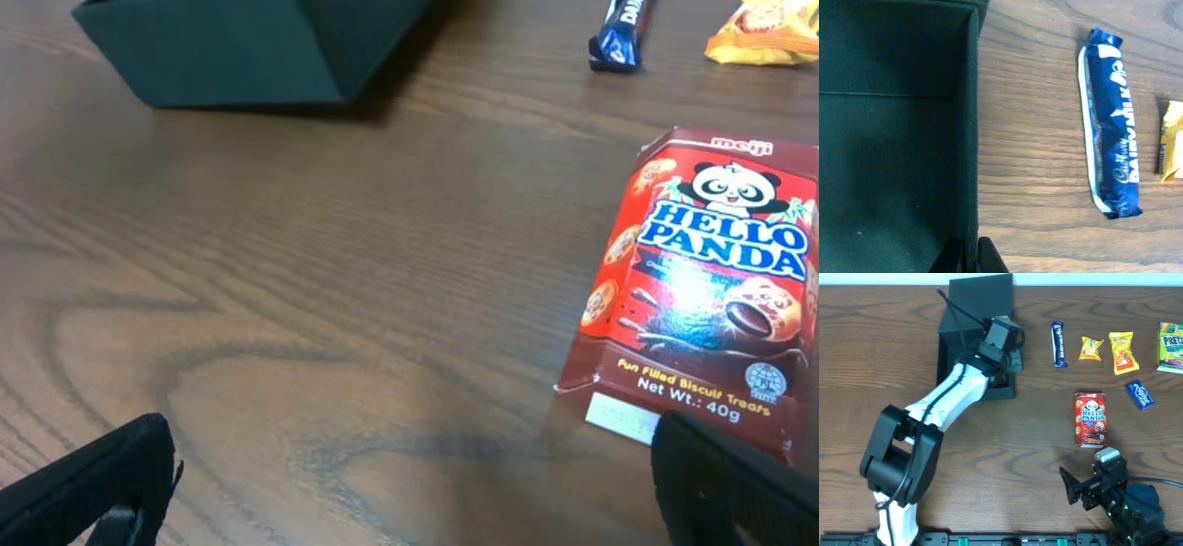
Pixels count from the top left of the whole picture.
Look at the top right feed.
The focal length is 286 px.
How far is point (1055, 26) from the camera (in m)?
0.24
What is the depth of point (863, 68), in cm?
12.1
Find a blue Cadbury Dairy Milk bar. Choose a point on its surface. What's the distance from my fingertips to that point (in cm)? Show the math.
Where the fingertips would meet: pixel (964, 252), depth: about 9.5 cm
Blue Cadbury Dairy Milk bar: pixel (1109, 125), depth: about 22.1 cm
Ahead = object depth - fingertip depth = 22.1 - 9.5 = 12.6 cm
Right of the fingertips: about 11.1 cm
Down from the fingertips: about -5.4 cm
Straight-line distance = sqrt(ahead^2 + right^2 + down^2) = sqrt(12.6^2 + 11.1^2 + (-5.4)^2) = 17.6 cm
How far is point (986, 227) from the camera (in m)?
0.19
